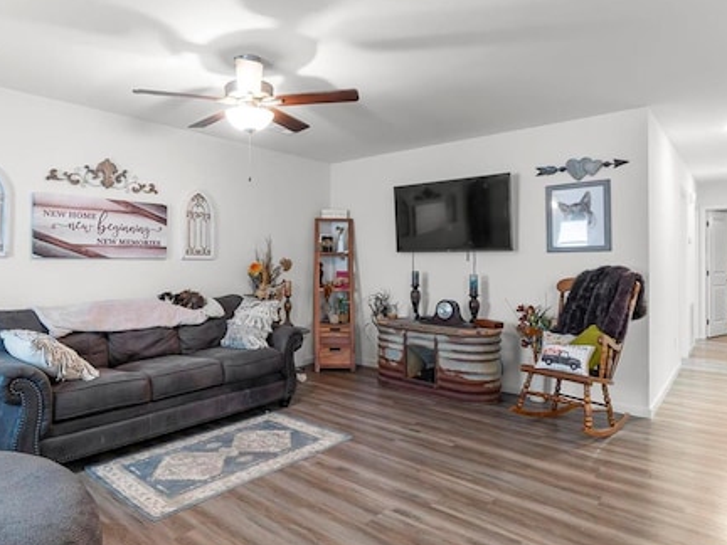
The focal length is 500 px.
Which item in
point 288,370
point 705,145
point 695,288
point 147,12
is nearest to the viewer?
point 147,12

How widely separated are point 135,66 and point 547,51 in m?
2.45

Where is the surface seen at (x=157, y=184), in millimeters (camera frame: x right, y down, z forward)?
(-1820, -780, 4210)

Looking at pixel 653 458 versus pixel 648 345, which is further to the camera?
pixel 648 345

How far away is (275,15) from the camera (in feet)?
7.69

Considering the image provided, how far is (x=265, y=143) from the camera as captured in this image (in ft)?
16.4

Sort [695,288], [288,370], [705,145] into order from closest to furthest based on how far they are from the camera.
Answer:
[288,370], [705,145], [695,288]

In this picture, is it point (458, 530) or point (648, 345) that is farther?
point (648, 345)

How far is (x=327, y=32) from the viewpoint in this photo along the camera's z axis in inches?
100

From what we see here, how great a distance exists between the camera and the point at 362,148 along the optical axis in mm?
5297

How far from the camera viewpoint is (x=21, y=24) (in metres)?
2.35

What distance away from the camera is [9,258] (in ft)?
11.0

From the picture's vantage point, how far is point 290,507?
8.17 ft

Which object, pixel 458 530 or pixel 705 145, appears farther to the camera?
pixel 705 145

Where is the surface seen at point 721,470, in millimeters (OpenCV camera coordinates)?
(2064, 1142, 3104)

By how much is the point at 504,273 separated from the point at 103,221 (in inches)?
140

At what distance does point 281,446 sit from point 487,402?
1.95 m

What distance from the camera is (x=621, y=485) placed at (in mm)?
2851

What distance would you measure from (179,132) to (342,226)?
2.19m

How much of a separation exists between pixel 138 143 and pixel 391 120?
85.2 inches

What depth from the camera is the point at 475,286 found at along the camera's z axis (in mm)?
4779

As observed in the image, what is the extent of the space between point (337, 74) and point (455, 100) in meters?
1.04

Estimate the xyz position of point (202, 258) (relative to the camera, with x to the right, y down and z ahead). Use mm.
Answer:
(-1533, -141, 4596)
